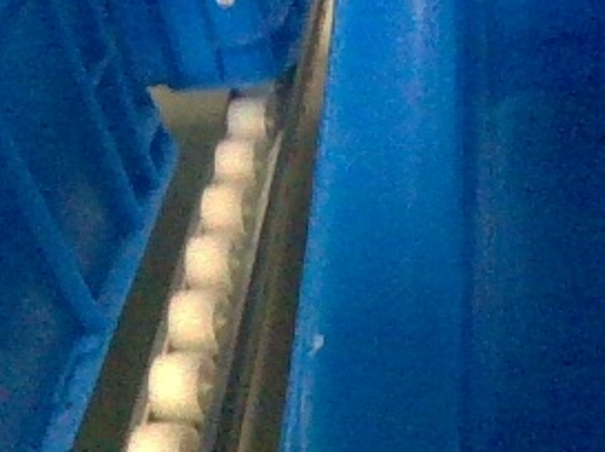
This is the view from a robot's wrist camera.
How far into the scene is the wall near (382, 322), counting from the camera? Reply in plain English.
The camera sees the wall near (382, 322) at a depth of 91mm.
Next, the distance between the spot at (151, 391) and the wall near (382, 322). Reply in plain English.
As the crow flies, the spot at (151, 391) to the wall near (382, 322) is 300mm.
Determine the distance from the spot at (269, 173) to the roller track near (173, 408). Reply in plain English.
The vector from the spot at (269, 173) to the roller track near (173, 408) has a length of 156mm.
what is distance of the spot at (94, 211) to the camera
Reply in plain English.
The depth of the spot at (94, 211) is 393mm.
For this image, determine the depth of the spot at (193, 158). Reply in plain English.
The picture puts the spot at (193, 158) at a depth of 518mm.
